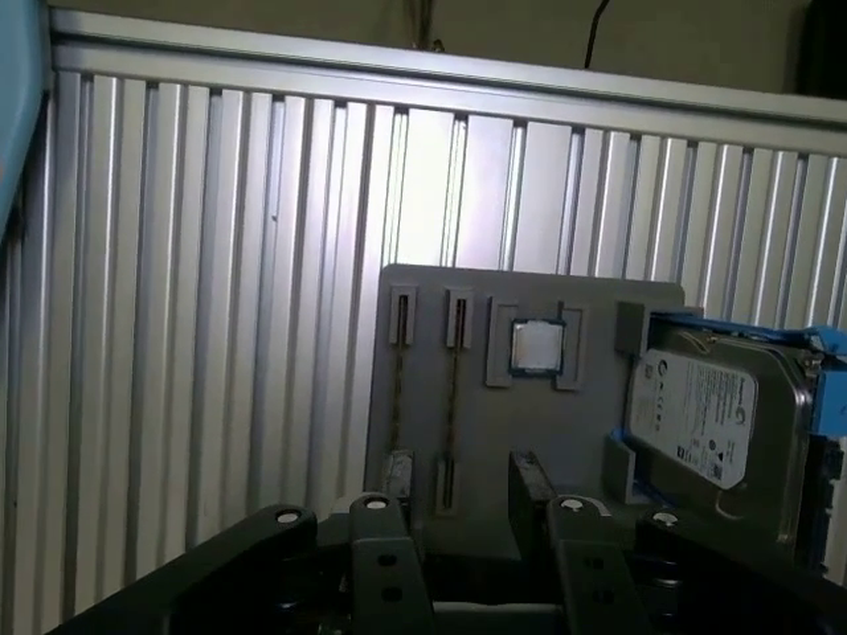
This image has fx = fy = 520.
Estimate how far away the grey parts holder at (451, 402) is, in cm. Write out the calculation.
Real size ≈ 17.0 cm
Opposite edges: (370, 405), (620, 423)
Size in the image = √((620 - 370)² + (423 - 405)²) = 251 px
Distance = focal length · real size / size in the image = 520 · 17.0 / 251 = 35.2 cm
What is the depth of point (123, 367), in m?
0.344
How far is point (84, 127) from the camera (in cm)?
33.1
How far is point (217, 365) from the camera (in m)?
0.347
